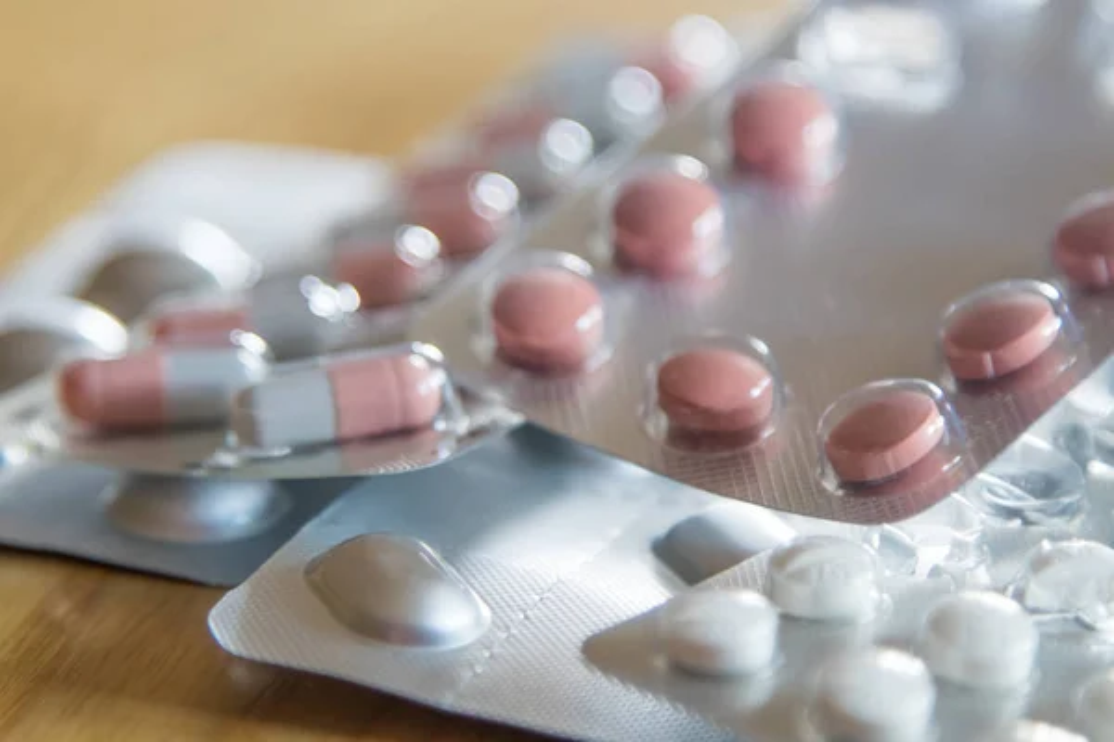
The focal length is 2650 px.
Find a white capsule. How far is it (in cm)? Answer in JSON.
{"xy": [340, 401], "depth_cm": 20.8}
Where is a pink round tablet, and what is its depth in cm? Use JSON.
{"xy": [884, 436], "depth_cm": 19.5}
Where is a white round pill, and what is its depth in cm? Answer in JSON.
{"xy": [719, 631], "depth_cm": 18.3}
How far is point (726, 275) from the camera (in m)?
0.225
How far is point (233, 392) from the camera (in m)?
0.214
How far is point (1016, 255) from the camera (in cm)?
22.0
